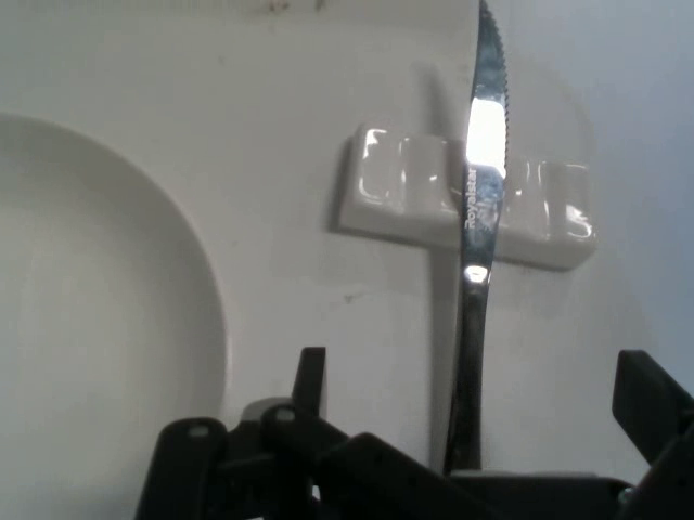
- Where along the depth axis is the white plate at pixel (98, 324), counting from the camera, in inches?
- Along the camera's viewing axis, the white plate at pixel (98, 324) is 9.1 inches out.
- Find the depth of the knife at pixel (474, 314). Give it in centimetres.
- From the lens, the knife at pixel (474, 314) is about 25.1 centimetres away.
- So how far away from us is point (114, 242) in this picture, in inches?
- In camera coordinates, point (114, 242) has a depth of 9.4 inches.
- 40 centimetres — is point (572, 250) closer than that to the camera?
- Yes
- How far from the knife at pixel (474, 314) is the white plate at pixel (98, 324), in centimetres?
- The distance of the white plate at pixel (98, 324) from the knife at pixel (474, 314) is about 13.8 centimetres.
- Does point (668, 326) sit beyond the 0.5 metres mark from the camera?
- No
